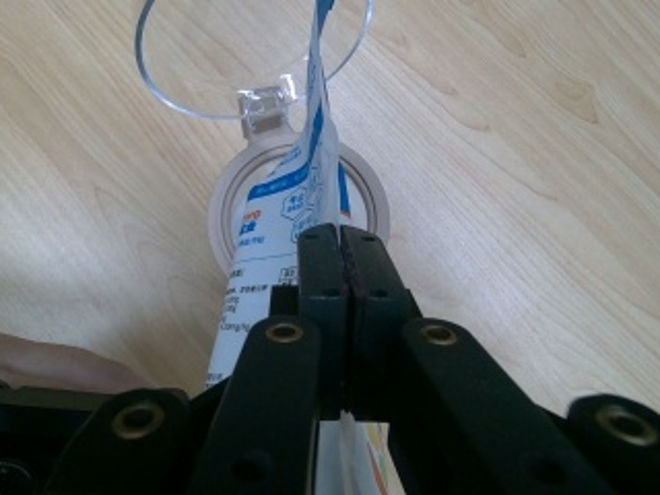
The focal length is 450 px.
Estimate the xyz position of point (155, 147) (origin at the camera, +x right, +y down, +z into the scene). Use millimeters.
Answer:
(-113, -65, 283)

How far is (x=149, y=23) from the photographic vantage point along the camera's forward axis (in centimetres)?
29.3

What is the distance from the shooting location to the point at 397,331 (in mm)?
81

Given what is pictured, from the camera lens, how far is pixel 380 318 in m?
0.082

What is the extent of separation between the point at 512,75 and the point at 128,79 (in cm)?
26.0

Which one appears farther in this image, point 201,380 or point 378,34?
point 378,34

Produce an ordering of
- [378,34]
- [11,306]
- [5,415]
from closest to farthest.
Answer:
[5,415], [11,306], [378,34]

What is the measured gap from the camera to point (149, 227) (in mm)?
276

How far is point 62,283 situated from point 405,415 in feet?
0.859

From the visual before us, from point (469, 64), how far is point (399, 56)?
0.049 metres

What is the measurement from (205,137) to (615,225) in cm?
27.9

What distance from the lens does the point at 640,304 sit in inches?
12.07

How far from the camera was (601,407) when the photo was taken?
6.3 cm

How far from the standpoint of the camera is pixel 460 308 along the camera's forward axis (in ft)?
0.960

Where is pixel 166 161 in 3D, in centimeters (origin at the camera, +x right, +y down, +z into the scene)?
(-10.6, -5.5, 28.3)

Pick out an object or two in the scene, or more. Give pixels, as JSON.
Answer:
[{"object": "label", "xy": [316, 155]}]

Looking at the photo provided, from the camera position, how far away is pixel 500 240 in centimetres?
30.1

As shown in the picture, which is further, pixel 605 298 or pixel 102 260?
pixel 605 298
